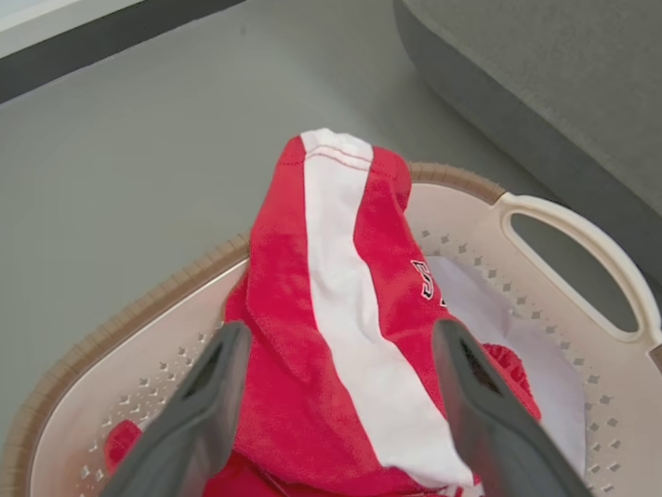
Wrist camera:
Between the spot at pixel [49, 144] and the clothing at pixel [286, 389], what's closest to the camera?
The clothing at pixel [286, 389]
